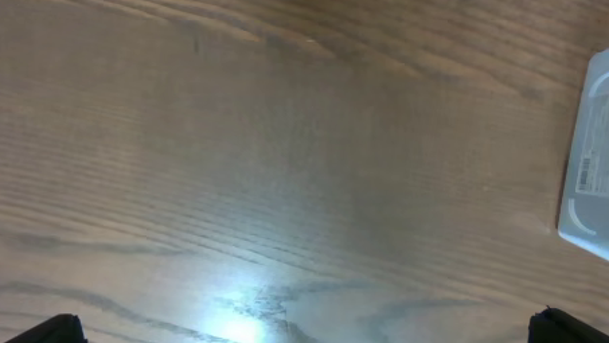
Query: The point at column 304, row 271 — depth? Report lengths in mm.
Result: The camera is 374 millimeters from the point at column 304, row 271.
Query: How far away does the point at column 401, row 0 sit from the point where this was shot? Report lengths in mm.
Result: Around 367 millimeters.
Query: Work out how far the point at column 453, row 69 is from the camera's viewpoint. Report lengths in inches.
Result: 14.6 inches.
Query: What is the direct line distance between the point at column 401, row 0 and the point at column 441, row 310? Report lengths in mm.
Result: About 269 millimeters apart.
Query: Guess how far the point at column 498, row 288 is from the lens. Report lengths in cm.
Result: Its depth is about 37.9 centimeters.
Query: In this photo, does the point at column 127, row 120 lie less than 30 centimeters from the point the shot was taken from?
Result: no
